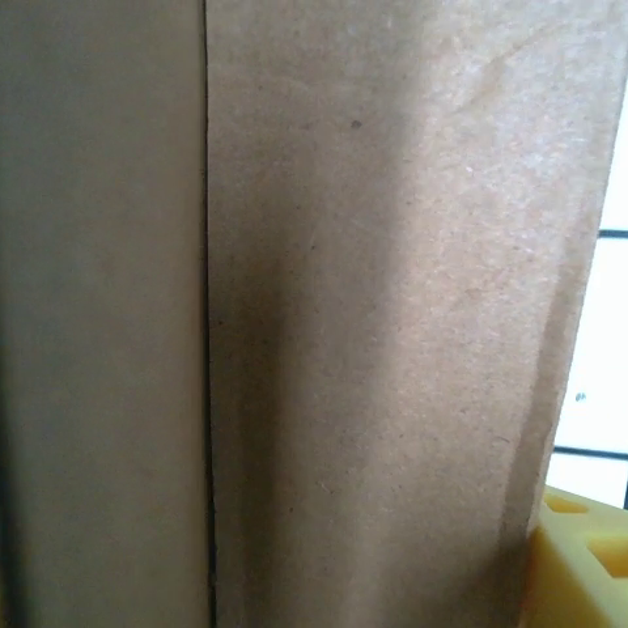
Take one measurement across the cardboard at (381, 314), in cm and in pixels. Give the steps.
Real span ~ 4.7 cm
Endpoints: (209, 314), (577, 314)
Span in the image = 577 - 209 = 368 px
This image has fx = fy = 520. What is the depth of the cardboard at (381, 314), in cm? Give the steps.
Distance from the camera = focal length * real span / span in the image = 520 * 4.7 / 368 = 6.6 cm
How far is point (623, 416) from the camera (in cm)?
22.9
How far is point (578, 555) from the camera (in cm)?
6.5
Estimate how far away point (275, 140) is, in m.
0.063
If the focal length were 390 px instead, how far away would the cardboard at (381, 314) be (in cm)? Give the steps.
Distance from the camera = focal length * real span / span in the image = 390 * 4.7 / 368 = 5.0 cm
